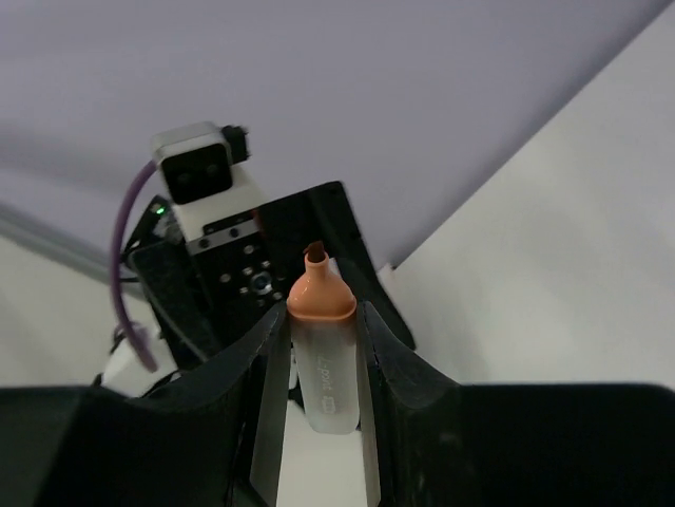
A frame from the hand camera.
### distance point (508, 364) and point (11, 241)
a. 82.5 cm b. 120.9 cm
a. 82.5 cm

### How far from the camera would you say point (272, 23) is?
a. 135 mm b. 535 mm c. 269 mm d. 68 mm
b. 535 mm

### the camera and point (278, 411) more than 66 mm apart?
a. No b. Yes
b. Yes

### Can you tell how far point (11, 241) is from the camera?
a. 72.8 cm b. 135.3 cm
a. 72.8 cm

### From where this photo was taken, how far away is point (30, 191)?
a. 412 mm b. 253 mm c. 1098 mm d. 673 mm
d. 673 mm

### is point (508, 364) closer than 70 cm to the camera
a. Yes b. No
a. Yes

